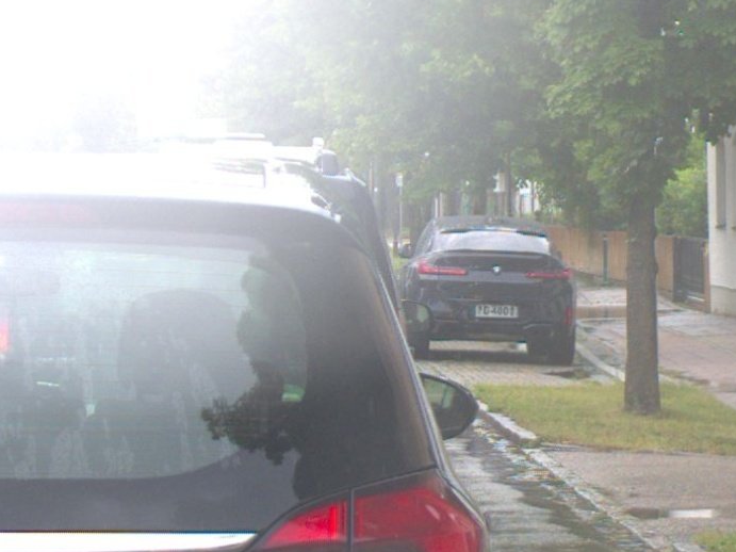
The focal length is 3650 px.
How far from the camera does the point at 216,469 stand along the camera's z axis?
5.34 metres

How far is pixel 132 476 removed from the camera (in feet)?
17.5

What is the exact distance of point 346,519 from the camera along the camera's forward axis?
5308 millimetres

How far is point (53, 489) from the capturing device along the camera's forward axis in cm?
533

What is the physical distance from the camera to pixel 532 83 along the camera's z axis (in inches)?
2049

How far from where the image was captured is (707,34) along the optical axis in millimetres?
26217

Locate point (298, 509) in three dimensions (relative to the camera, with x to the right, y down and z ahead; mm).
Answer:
(-102, 340, 5342)

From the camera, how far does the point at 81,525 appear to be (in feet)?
17.5

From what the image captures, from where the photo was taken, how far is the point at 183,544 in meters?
5.23

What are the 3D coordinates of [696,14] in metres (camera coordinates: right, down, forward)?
(2.51, -1.99, 27.99)

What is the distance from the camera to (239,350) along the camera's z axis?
5.45 meters
